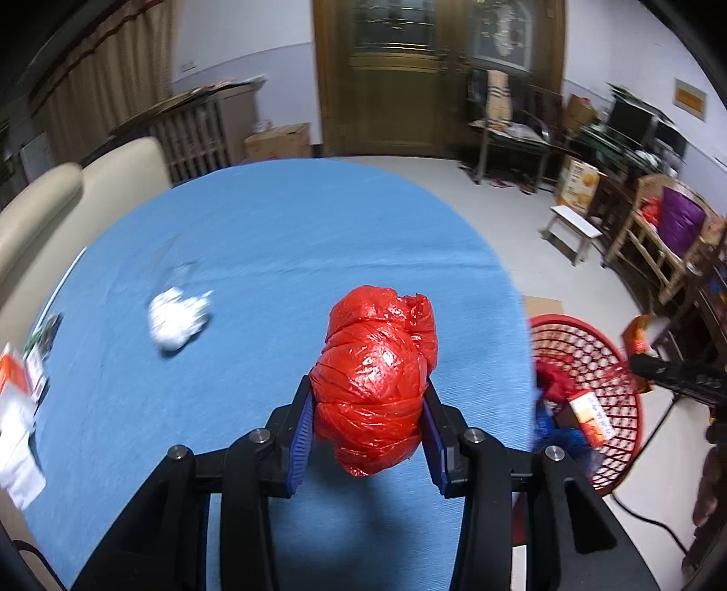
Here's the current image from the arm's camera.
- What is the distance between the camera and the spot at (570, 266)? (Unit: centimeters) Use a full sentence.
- From the lens, the spot at (570, 266) is about 123.6 cm away.
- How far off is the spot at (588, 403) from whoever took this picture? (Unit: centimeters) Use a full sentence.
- Looking through the camera, the spot at (588, 403) is about 26.3 cm away.
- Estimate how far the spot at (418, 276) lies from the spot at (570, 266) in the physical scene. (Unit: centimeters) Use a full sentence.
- Measured point to point, the spot at (570, 266) and the spot at (418, 276) are 147.8 cm apart.
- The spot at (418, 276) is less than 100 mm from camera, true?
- No
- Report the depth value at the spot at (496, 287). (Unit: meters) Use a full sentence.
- From the viewpoint of this photo, the spot at (496, 287) is 0.273 m away.
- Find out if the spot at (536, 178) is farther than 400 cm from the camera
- No
